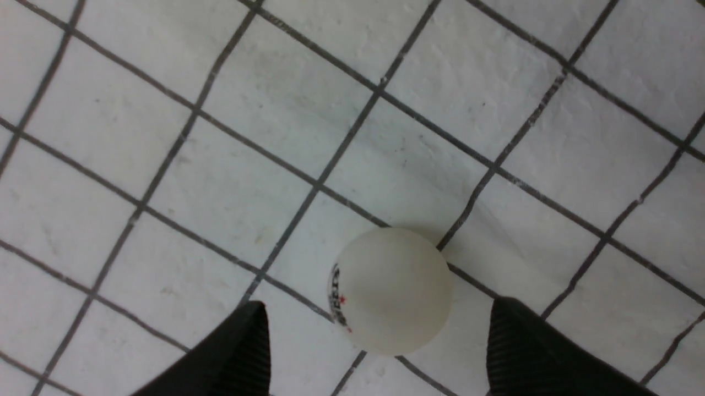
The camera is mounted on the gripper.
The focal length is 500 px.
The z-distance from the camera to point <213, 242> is 18.2 centimeters.
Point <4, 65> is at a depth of 17.0 centimeters.
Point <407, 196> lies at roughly 17.5 centimeters from the camera.
